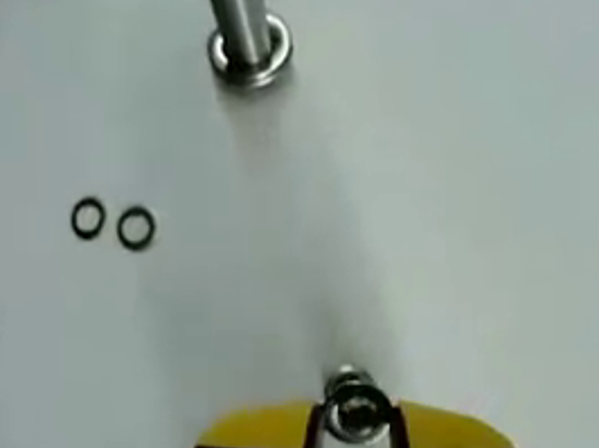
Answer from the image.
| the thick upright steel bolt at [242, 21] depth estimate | 15.9 cm. |
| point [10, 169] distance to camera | 20.5 cm. |
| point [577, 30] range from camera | 20.2 cm. |
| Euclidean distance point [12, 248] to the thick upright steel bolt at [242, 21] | 14.7 cm. |
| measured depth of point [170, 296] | 18.6 cm. |
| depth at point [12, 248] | 19.6 cm. |
